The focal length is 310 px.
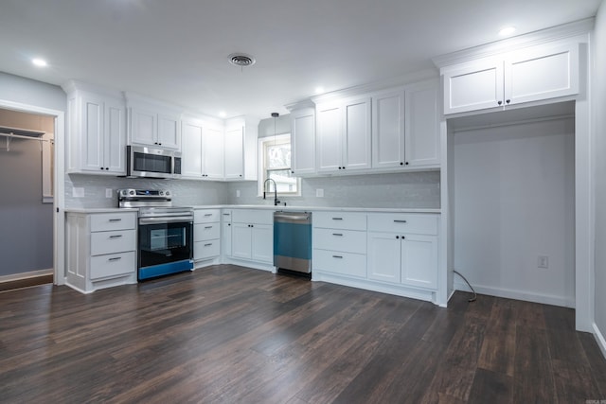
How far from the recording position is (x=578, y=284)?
7.93 feet

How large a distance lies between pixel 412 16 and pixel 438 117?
1.17 metres

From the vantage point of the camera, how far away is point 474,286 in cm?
334

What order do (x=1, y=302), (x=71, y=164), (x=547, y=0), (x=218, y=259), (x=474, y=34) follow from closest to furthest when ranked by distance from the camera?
(x=547, y=0) < (x=474, y=34) < (x=1, y=302) < (x=71, y=164) < (x=218, y=259)

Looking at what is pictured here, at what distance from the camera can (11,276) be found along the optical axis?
13.8 feet

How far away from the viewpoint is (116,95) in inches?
152

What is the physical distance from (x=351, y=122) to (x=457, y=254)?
1.96 metres

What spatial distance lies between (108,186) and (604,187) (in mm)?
5082

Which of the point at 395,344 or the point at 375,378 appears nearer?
the point at 375,378

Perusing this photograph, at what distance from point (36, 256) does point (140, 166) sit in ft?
7.02

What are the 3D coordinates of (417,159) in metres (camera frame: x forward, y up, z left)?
(3.33, 0.46, -1.24)

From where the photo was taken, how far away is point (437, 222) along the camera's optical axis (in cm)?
300

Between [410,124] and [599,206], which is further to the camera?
[410,124]

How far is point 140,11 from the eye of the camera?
2236 mm

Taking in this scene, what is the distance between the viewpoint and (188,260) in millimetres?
4344

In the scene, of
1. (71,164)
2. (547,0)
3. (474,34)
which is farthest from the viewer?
(71,164)

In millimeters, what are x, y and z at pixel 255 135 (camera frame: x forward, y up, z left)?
(5250, 1133, 817)

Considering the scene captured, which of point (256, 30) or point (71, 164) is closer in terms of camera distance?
point (256, 30)

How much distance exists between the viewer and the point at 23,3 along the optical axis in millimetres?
2137

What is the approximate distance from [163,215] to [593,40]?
4604 mm

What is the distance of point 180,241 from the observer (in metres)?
4.25

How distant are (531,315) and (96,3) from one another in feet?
13.9

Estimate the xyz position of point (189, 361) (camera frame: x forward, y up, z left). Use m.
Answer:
(1.93, -1.01, 0.71)
